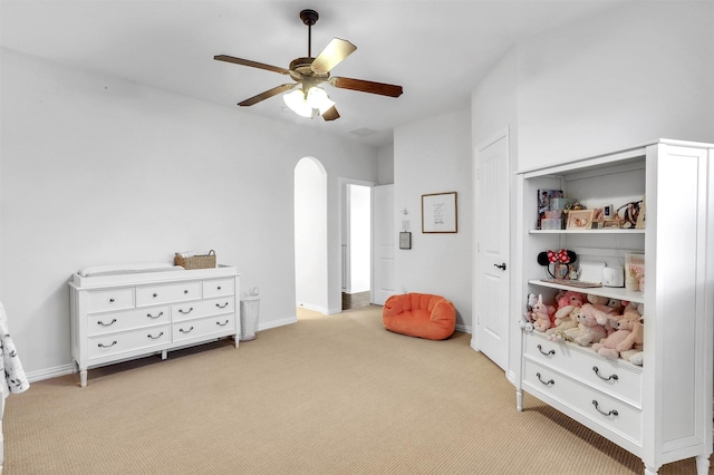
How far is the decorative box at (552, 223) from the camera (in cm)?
232.2
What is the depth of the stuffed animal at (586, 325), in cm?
205.5
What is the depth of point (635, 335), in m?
1.85
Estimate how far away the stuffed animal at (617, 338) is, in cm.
189.6
